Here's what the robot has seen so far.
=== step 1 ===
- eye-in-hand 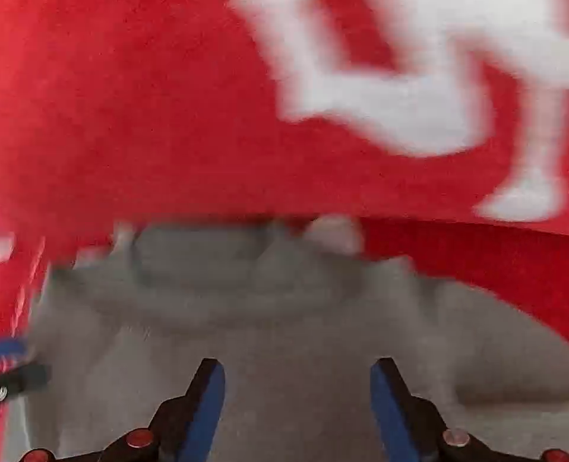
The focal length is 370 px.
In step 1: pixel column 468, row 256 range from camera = 165 mm
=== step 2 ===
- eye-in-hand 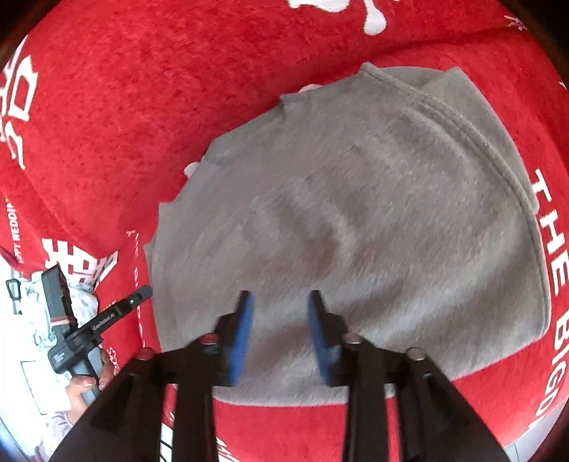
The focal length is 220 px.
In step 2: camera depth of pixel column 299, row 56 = 158 mm
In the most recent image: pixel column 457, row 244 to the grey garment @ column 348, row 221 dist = 78 mm
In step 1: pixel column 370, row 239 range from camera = 193 mm
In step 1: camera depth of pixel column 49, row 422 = 224 mm
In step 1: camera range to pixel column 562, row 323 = 130 mm
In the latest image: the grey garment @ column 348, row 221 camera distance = 148 mm
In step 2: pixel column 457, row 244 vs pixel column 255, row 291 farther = pixel column 255, row 291
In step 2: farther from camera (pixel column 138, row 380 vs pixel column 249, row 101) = pixel column 249, row 101
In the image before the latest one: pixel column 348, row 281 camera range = 188 mm
